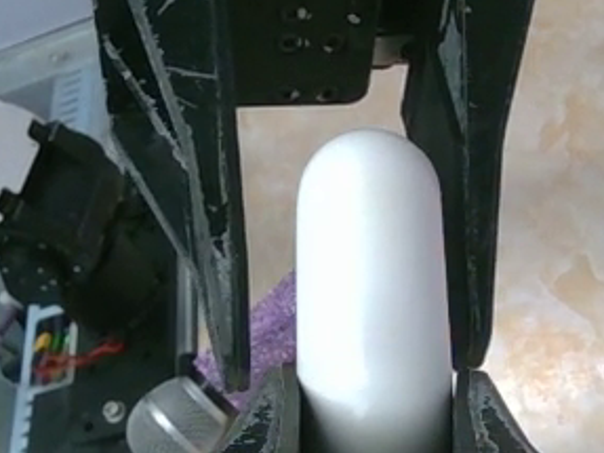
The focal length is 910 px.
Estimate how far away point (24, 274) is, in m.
0.511
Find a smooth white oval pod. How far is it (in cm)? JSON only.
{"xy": [373, 331], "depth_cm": 13.3}
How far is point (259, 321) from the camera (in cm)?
52.6
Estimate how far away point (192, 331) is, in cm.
59.5
